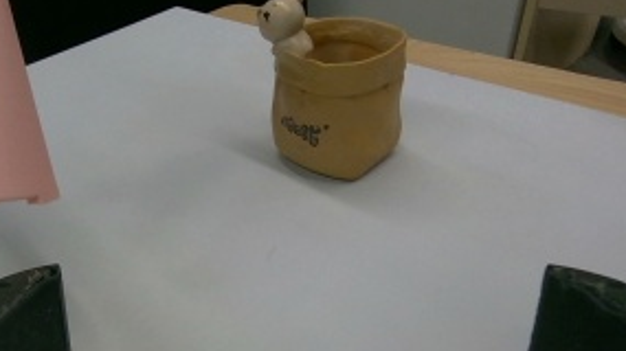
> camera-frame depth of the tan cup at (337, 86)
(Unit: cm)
26 centimeters
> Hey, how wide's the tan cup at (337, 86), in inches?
3 inches
